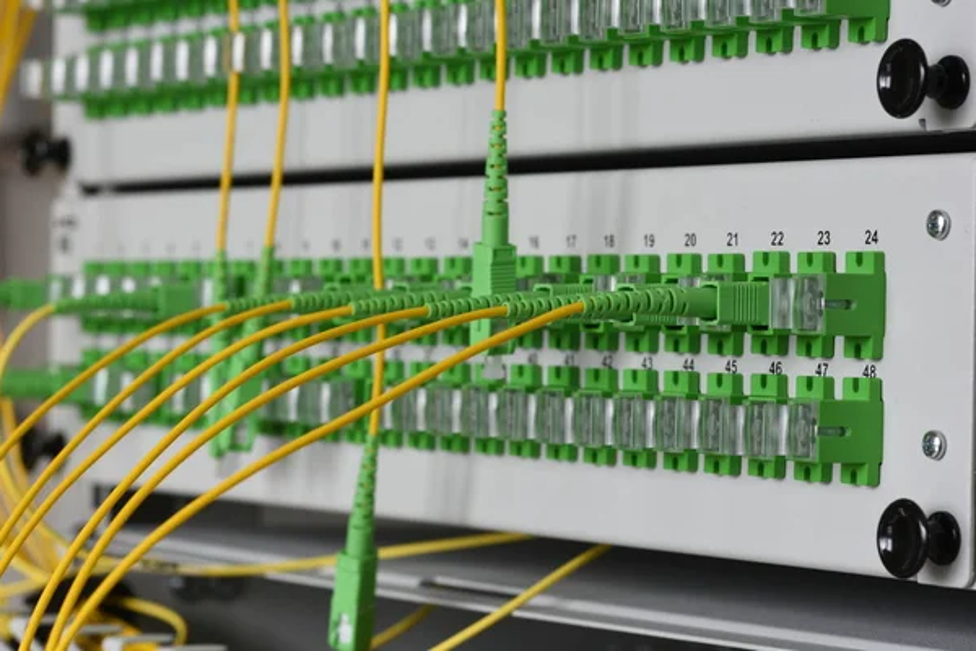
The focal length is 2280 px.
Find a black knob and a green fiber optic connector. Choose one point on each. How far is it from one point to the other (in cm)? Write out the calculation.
Black knob: at (919, 80), depth ~ 50.0 cm
Green fiber optic connector: at (493, 235), depth ~ 53.3 cm
Offset across the image ~ 9.9 cm
Depth offset = 53.3 - 50.0 = 3.3 cm
Straight-line distance = sqrt(offset across the image**2 + depth offset**2) = sqrt(9.9**2 + 3.3**2) = 10.4 cm
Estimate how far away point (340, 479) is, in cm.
61.9
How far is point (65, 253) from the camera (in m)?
0.698
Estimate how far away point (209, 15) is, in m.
0.659
